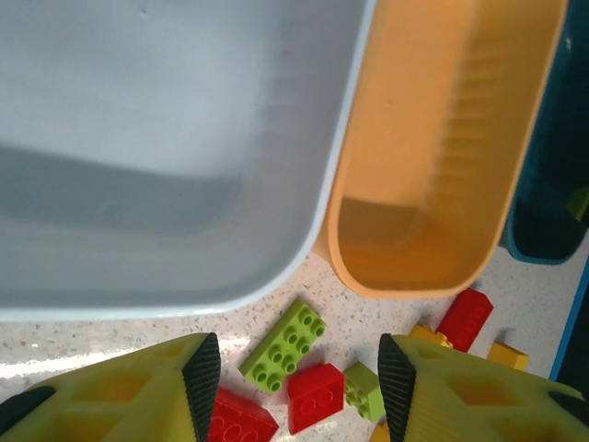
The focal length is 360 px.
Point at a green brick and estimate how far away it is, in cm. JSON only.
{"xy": [287, 343], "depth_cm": 24.4}
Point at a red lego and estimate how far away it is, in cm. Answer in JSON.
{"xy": [316, 389], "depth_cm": 25.5}
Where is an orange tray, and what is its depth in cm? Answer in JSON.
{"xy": [455, 71], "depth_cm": 28.6}
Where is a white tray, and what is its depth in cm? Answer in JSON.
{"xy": [172, 129], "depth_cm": 18.3}
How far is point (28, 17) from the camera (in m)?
0.144
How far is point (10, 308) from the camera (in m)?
0.112
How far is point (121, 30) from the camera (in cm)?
16.1
